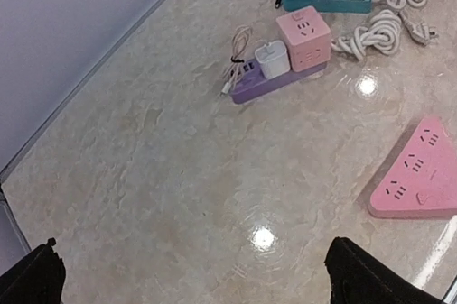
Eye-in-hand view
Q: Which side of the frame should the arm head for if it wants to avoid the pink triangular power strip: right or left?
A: left
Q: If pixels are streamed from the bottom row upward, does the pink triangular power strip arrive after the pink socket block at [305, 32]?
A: no
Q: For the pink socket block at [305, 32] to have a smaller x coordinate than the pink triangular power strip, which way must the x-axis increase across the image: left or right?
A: right
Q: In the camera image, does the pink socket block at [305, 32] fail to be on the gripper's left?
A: yes
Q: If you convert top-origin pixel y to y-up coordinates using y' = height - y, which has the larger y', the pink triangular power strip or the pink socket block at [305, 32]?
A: the pink socket block
